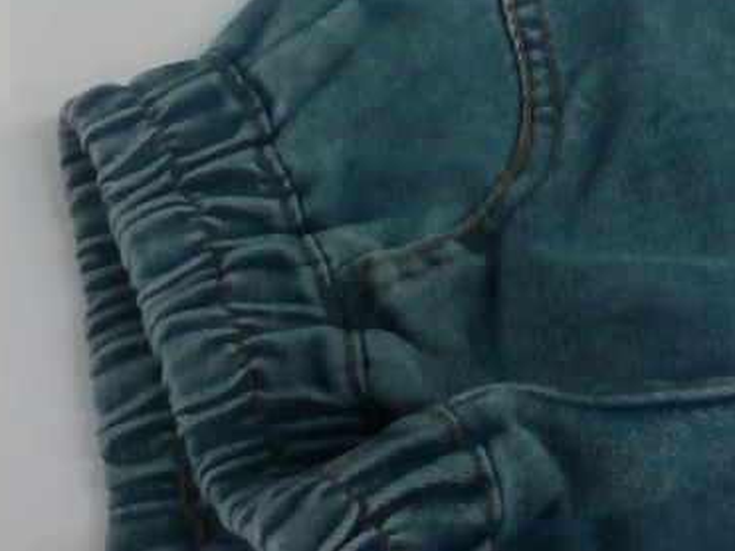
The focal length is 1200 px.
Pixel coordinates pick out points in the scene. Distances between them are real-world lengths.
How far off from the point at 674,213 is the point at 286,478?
0.382ft

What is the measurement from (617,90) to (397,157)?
0.061 m

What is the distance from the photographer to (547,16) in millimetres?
319

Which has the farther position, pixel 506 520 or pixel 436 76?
pixel 436 76

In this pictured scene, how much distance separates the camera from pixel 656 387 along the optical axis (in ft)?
0.860

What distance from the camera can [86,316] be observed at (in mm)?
281

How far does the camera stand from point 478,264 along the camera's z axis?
283 mm

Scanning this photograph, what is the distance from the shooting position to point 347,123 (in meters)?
0.298

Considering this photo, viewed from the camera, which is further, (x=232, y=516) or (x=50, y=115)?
(x=50, y=115)

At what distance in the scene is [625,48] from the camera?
0.316 meters

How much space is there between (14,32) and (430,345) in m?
0.141

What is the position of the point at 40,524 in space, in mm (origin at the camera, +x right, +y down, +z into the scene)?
(-71, 54, 262)

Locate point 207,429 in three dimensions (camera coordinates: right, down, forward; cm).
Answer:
(-3.4, 3.3, 25.6)

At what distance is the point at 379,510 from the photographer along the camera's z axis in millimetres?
235

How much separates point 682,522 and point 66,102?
0.582 ft

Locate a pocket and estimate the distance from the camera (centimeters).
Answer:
(486, 155), 30.2 centimeters

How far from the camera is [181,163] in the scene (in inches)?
11.21
